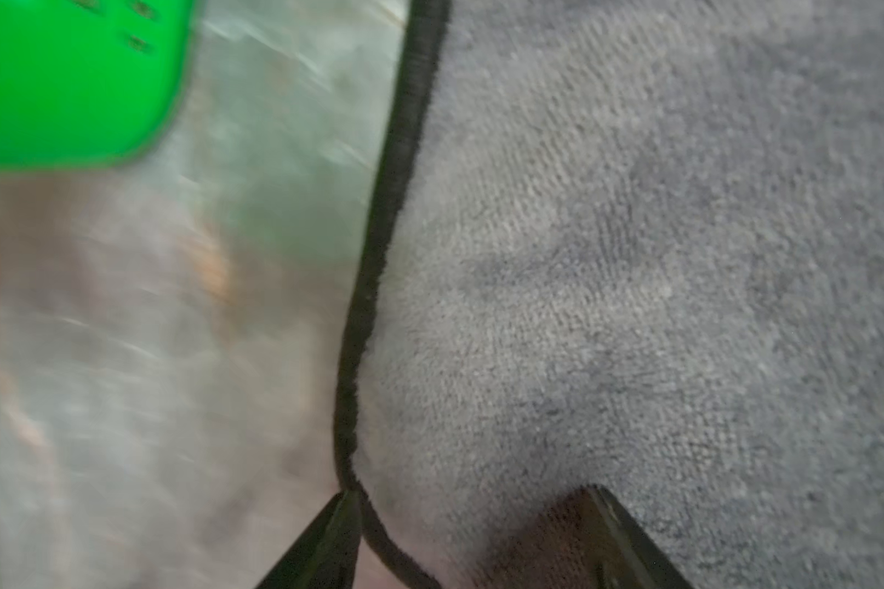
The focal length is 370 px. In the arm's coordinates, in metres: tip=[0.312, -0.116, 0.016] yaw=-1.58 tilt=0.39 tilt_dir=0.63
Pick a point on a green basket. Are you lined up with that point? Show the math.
Green basket: pixel (67, 47)
Going straight down, the gripper lands at: (475, 496)
Gap right in the picture ≈ -0.091 m
Gap up in the picture ≈ 0.106 m
Picture right, in the arm's axes = (cos(yaw), sin(yaw)) = (cos(-1.58), sin(-1.58)) = (-0.009, -1.000)
Picture up, in the arm's axes = (-sin(yaw), cos(yaw)) = (1.000, -0.009)
Move = gap right × picture right + gap up × picture up = -0.091 × (-0.009, -1.000) + 0.106 × (1.000, -0.009) = (0.107, 0.090) m
Goal = tip + move = (0.312, -0.116) + (0.107, 0.090) = (0.419, -0.026) m
Length of the move = √(0.107² + 0.090²) = 0.140 m
Lined up (within 0.02 m)? 0.140 ≥ 0.02, so no
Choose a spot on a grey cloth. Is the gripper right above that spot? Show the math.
Grey cloth: pixel (688, 309)
Going straight down, the gripper lands at: (475, 496)
Gap right in the picture ≈ 0.048 m
Gap up in the picture ≈ 0.050 m
Picture right, in the arm's axes = (cos(yaw), sin(yaw)) = (cos(-1.58), sin(-1.58)) = (-0.009, -1.000)
Picture up, in the arm's axes = (-sin(yaw), cos(yaw)) = (1.000, -0.009)
Move = gap right × picture right + gap up × picture up = 0.048 × (-0.009, -1.000) + 0.050 × (1.000, -0.009) = (0.050, -0.048) m
Goal = tip + move = (0.312, -0.116) + (0.050, -0.048) = (0.362, -0.164) m
Length of the move = √(0.050² + (-0.048)²) = 0.069 m
Lined up (within 0.02 m)? 0.069 ≥ 0.02, so no
